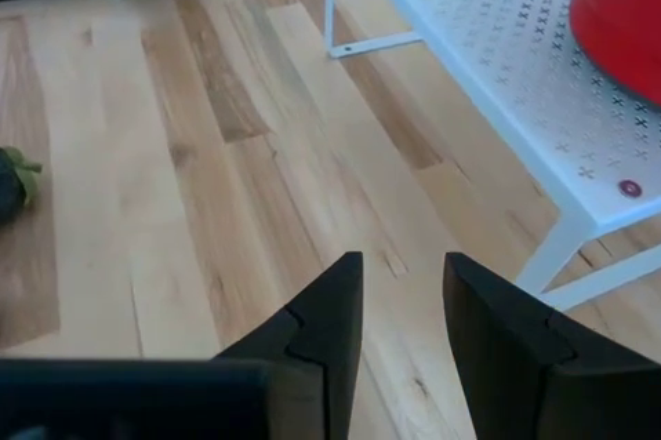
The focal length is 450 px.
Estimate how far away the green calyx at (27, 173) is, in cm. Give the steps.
True span ≈ 3.5 cm
Opposite edges: (14, 147), (37, 193)
Span in the image = √((37 - 14)² + (193 - 147)²) = 51 px
Depth = focal length · true span / span in the image = 450 · 3.5 / 51 = 30.9 cm
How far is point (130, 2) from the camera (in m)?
0.484
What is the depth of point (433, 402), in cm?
26.0
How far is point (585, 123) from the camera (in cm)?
20.8
